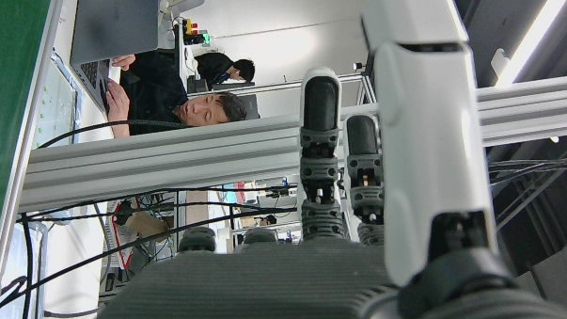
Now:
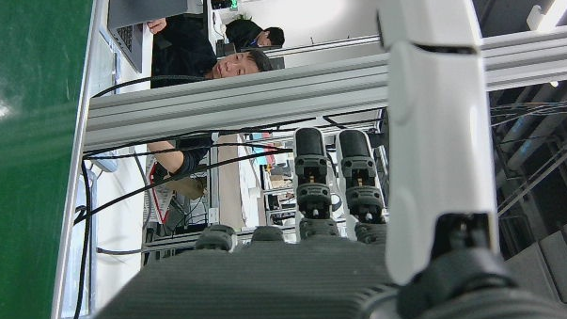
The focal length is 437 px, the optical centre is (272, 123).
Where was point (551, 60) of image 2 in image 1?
[550, 115]
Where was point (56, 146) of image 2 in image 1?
out of view
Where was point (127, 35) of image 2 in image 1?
[91, 71]
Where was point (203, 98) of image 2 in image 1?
[169, 151]
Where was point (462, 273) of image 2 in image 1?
on the gripper
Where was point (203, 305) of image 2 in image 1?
on the gripper
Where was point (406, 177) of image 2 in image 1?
on the gripper
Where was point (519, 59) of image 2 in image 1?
[517, 113]
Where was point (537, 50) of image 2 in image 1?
[535, 103]
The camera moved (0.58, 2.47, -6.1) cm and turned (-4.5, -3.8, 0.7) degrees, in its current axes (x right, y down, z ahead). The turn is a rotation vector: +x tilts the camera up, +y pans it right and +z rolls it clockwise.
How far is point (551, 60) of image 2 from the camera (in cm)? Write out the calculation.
Same point in image 1: (550, 115)
Lens distortion: small
Without the rotation = (550, 115) rotated by (4.5, 3.8, -0.7) degrees = (594, 76)
Shift in x = 594 - 551 = 43 px
Pixels from centre = 594 - 272 = 322 px
Depth = (focal length × move right - pixels from centre × move ahead) / shift = (437 × 0.58 - 322 × (-6.1)) / 43 = (253.46 - (-1964.2)) / 43 = 2217.66 / 43 = 51.6 cm
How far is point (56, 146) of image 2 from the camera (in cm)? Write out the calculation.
Same point in image 1: out of view, so can't triangulate
Depth ≈ 32.8 cm
